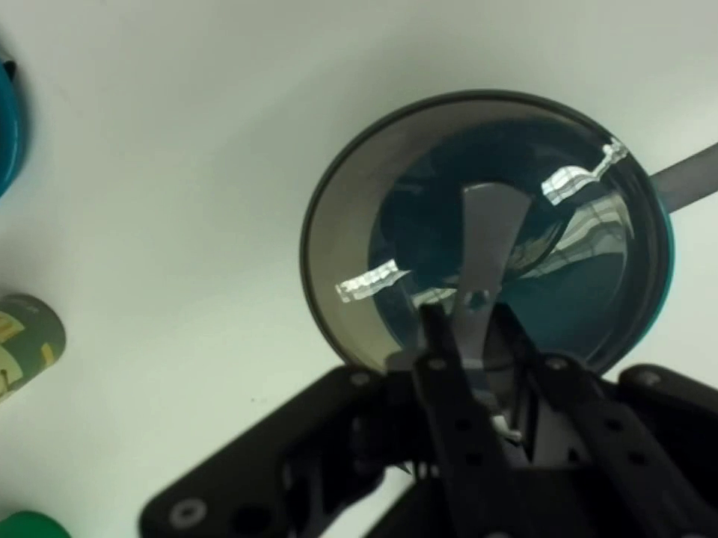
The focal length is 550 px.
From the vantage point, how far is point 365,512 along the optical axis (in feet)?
0.981

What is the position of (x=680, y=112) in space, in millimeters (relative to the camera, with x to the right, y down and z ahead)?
(121, -59, 208)

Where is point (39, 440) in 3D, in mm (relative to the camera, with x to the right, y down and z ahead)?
(-187, 100, 322)

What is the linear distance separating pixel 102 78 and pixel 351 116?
11.1cm

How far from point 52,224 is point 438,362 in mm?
225

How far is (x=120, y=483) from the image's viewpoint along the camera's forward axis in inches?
12.69

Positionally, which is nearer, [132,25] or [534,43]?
[534,43]

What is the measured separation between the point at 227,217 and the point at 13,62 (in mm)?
115

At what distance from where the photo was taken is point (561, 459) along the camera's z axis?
10.4 cm

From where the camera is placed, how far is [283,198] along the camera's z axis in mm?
245

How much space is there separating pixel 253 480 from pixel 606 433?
0.061 m

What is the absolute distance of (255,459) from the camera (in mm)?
95

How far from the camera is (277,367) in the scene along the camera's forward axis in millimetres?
277

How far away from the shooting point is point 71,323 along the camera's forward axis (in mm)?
288

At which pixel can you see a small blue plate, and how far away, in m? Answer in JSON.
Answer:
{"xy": [9, 153], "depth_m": 0.247}

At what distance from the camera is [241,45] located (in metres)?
0.225

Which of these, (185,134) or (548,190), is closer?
(548,190)

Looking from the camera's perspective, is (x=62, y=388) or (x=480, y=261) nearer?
(x=480, y=261)
